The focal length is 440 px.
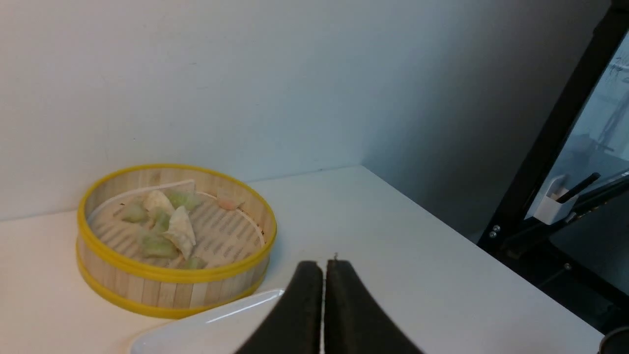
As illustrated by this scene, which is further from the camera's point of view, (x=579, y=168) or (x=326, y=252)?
(x=579, y=168)

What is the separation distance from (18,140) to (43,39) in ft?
0.446

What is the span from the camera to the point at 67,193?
642 mm

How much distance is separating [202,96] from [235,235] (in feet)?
0.737

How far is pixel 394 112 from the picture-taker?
3.515 feet

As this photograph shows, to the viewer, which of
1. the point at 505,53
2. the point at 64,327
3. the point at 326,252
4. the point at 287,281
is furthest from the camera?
the point at 505,53

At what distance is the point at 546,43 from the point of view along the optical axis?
1391 mm

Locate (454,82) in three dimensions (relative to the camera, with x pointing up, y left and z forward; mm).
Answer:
(261, -359, 1166)

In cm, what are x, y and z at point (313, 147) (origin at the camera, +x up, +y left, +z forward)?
(7.5, 0.7, 94.8)

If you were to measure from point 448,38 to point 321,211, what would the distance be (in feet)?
1.726

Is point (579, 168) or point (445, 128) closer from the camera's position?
point (579, 168)

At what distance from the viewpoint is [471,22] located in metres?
1.063

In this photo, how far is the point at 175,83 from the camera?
0.657 m

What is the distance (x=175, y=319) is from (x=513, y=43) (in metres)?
1.162

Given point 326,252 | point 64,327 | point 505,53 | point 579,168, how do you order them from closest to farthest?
point 64,327 → point 326,252 → point 579,168 → point 505,53

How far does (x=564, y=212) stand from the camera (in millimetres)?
1068

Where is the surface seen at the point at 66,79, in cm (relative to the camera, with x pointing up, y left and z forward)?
(12.9, 31.3, 55.8)

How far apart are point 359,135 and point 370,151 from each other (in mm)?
82

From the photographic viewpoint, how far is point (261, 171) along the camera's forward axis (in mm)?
883

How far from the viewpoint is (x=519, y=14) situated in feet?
3.890

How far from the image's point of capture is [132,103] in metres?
0.633

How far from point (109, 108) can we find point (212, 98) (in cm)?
15.6
